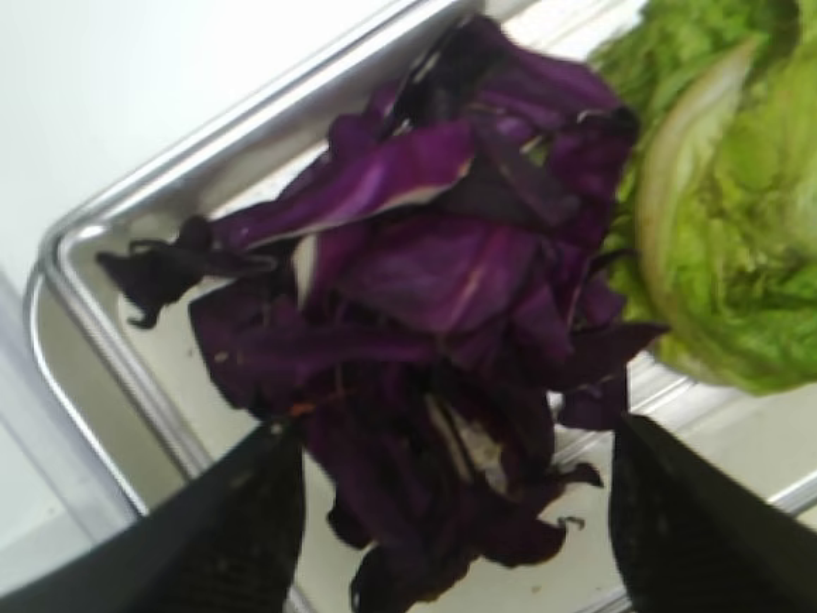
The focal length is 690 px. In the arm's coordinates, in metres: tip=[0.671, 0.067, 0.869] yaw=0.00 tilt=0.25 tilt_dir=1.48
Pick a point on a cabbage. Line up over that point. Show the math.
Cabbage: pixel (759, 212)
Where the gripper would land: (450, 396)
Error right in the image ~ 0.077 m
Error up in the image ~ 0.044 m
Image right, in the arm's axes = (cos(yaw), sin(yaw)) = (cos(0.00), sin(0.00)) = (1.000, 0.000)
Image up, in the arm's axes = (-sin(yaw), cos(yaw)) = (0.000, 1.000)
Move = error right * image right + error up * image up = 0.077 * (1.000, 0.000) + 0.044 * (0.000, 1.000) = (0.077, 0.044) m
Target = tip + move = (0.671, 0.067) + (0.077, 0.044) = (0.748, 0.111) m
Length of the move = sqrt(0.077**2 + 0.044**2) = 0.089 m
Already lined up (within 0.02 m)? 0.089 >= 0.02, so no
